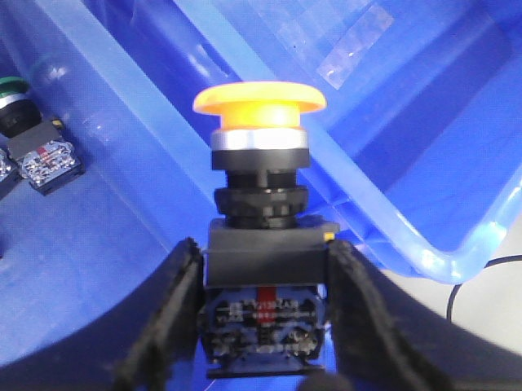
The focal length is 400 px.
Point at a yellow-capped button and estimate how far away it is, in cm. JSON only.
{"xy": [247, 105], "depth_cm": 10.5}
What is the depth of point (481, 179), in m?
0.251
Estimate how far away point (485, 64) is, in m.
0.466
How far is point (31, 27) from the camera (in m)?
0.197
